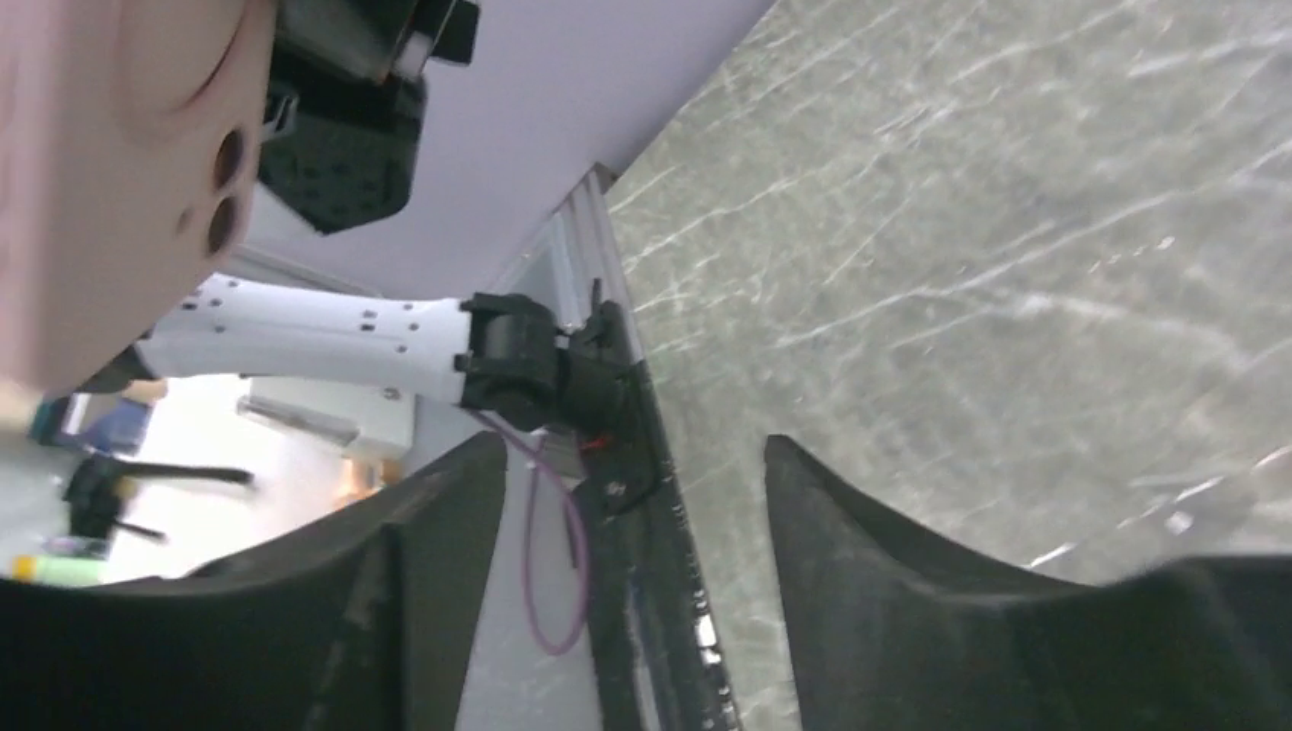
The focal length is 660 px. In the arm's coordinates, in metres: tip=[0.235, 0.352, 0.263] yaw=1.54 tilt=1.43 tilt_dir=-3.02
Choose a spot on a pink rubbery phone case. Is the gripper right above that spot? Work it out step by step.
Pink rubbery phone case: at (131, 75)
Going straight down, the gripper lands at: (1046, 583)
Error right in the image ≈ 0.007 m (measured parallel to the ground, though from here the point appears left of the landing spot)
Error up in the image ≈ 0.026 m
Image right, in the arm's axes = (cos(yaw), sin(yaw)) = (cos(1.54), sin(1.54)) = (0.031, 1.000)
Image up, in the arm's axes = (-sin(yaw), cos(yaw)) = (-1.000, 0.031)
Move = error right * image right + error up * image up = 0.007 * (0.031, 1.000) + 0.026 * (-1.000, 0.031) = (-0.026, 0.008) m
Goal = tip + move = (0.235, 0.352) + (-0.026, 0.008) = (0.209, 0.360) m
Distance to move = sqrt((-0.026)^2 + 0.008^2) = 0.027 m
Lined up (within 0.02 m)? 0.027 >= 0.02, so no
